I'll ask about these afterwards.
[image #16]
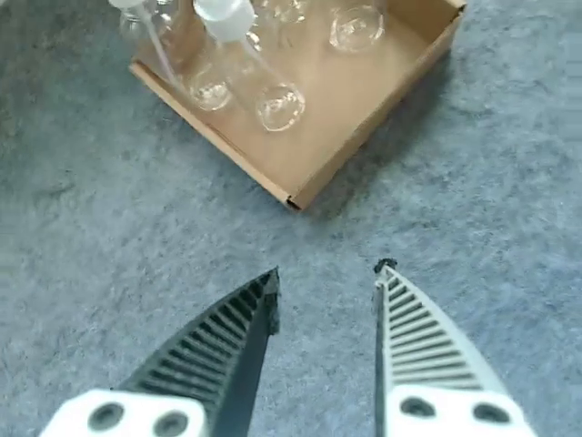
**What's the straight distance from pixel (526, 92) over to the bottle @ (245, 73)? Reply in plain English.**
From pixel (526, 92) to the bottle @ (245, 73) it is 18.5 centimeters.

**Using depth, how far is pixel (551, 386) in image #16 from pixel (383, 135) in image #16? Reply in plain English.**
Taking depth into account, pixel (551, 386) in image #16 and pixel (383, 135) in image #16 are 17.7 centimeters apart.

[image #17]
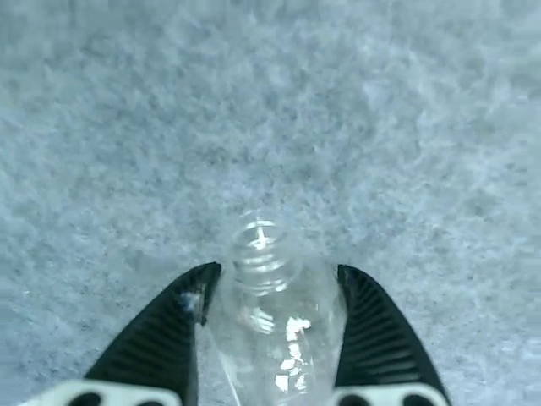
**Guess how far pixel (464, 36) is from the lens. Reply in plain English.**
From where the picture was taken, pixel (464, 36) is about 8.7 centimeters away.

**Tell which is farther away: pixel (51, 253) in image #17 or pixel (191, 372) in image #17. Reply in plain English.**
Of the two, pixel (51, 253) in image #17 and pixel (191, 372) in image #17, the farther is pixel (51, 253) in image #17.

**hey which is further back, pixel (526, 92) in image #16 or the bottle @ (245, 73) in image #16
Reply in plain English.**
Of pixel (526, 92) in image #16 and the bottle @ (245, 73) in image #16, the one with the larger depth is the bottle @ (245, 73) in image #16.

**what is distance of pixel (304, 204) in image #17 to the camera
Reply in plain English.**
Pixel (304, 204) in image #17 sits 11.8 centimeters from the camera.

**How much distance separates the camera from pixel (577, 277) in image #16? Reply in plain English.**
Looking through the camera, pixel (577, 277) in image #16 is about 23.6 centimeters away.

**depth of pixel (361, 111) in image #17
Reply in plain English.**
Looking through the camera, pixel (361, 111) in image #17 is about 10.0 centimeters away.

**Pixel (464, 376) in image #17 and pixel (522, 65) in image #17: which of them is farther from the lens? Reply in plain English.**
In terms of distance to the camera, between pixel (464, 376) in image #17 and pixel (522, 65) in image #17 the larger belongs to pixel (464, 376) in image #17.

